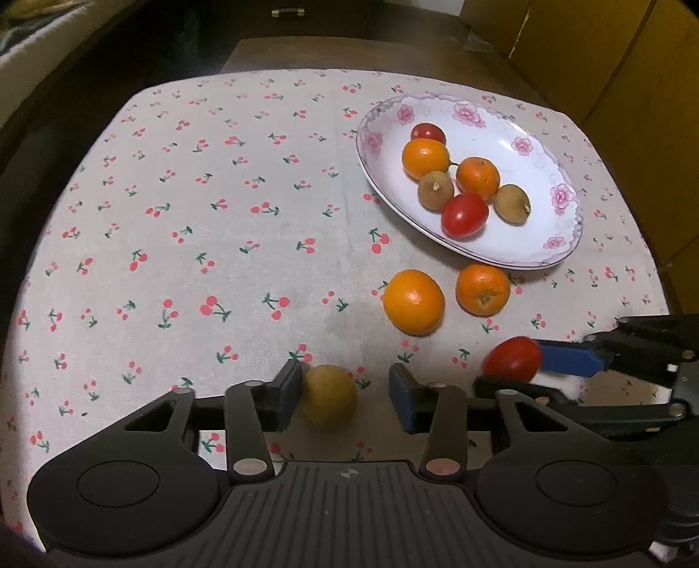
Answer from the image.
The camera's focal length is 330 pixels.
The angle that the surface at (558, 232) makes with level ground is 53°.
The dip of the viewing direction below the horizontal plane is 62°.
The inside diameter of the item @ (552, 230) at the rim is 176 mm.
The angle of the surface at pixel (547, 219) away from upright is 55°.
